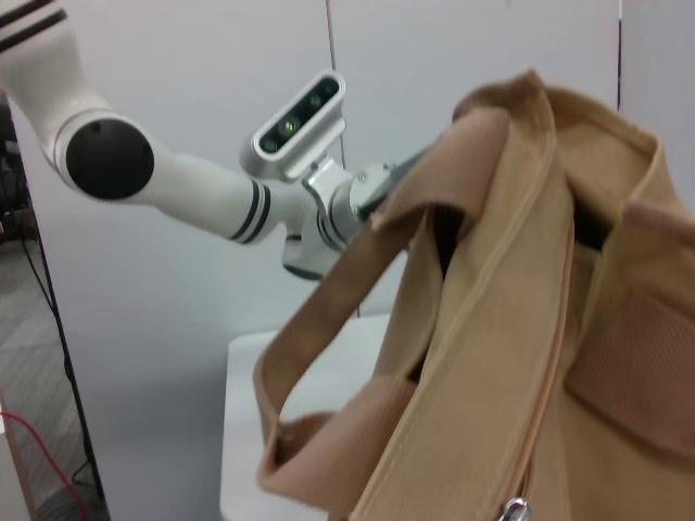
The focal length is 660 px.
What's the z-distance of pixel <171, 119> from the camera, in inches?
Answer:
Approximately 33.1 in.
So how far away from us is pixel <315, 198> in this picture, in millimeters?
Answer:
Approximately 501 mm.
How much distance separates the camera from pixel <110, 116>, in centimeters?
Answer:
Approximately 49.3 cm.
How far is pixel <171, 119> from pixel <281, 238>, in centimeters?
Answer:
Approximately 20.7 cm.
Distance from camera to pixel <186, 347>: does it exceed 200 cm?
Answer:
No.
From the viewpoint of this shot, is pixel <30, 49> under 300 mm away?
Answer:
No.
